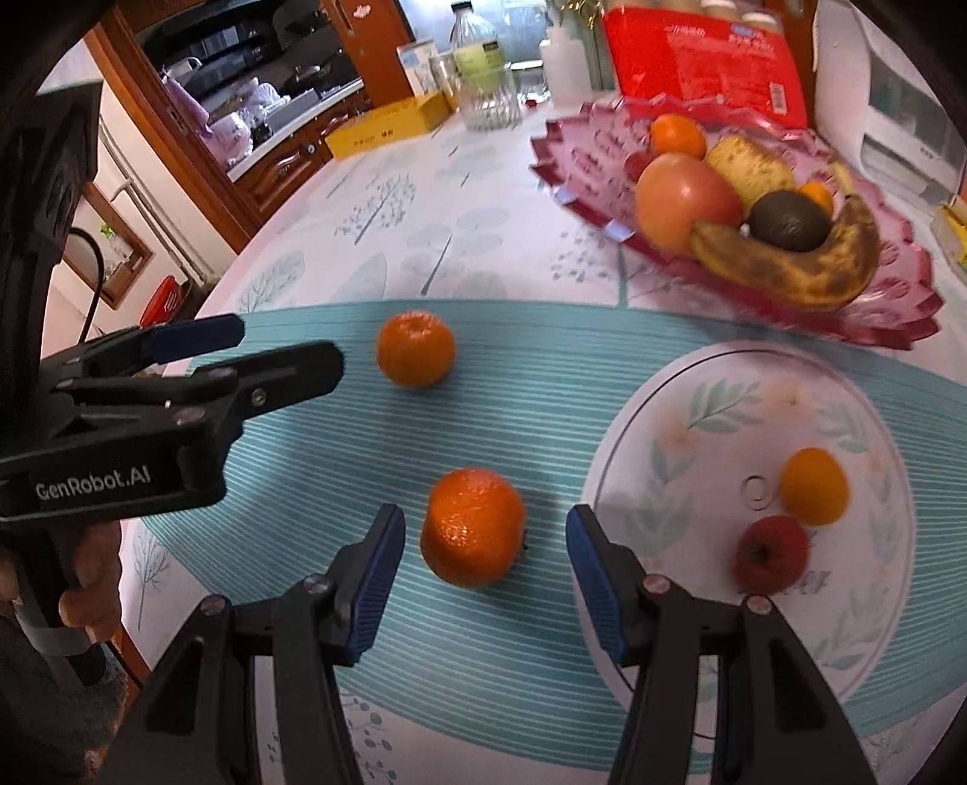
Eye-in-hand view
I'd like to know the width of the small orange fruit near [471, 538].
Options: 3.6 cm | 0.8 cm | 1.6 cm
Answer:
3.6 cm
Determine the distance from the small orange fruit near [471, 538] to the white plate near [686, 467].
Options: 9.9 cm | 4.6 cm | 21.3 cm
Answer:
9.9 cm
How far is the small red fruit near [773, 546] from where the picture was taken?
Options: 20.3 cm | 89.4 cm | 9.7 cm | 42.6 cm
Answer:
9.7 cm
